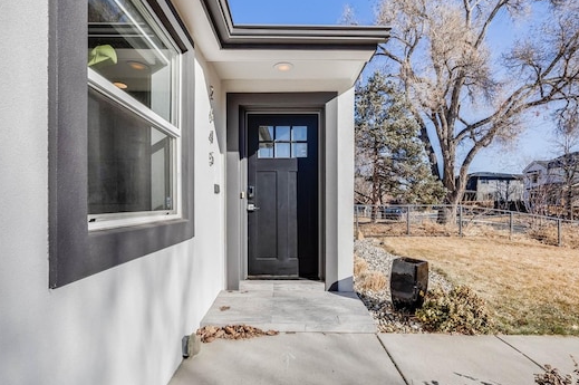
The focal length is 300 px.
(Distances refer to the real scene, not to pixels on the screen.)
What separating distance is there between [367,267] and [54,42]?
463cm

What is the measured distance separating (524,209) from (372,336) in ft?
39.0

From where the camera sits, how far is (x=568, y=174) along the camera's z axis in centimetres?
1155

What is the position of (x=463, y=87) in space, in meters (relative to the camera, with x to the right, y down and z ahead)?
(6.62, -3.99, 11.46)

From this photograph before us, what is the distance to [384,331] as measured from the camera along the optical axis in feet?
8.94

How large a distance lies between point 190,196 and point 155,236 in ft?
2.12

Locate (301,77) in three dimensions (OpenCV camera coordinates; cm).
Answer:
(14, -133, 348)

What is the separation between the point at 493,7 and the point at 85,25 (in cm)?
1473

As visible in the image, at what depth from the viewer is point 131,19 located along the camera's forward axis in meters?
1.82

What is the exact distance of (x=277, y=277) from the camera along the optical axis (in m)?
4.00

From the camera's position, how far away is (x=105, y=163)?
160cm

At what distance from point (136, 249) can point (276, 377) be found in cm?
131

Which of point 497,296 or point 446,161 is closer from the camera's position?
point 497,296

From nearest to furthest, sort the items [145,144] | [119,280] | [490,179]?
[119,280] → [145,144] → [490,179]

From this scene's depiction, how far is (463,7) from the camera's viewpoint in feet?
38.3

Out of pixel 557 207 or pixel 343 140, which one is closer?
pixel 343 140

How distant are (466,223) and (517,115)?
486cm

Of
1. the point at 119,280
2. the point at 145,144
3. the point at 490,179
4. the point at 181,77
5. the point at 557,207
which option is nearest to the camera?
the point at 119,280

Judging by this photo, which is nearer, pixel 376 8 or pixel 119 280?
pixel 119 280

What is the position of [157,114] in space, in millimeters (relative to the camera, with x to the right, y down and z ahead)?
(-922, -546, 2088)

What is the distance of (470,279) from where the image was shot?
14.7 feet

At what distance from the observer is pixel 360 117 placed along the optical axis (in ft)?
37.1

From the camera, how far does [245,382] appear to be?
2.00 metres
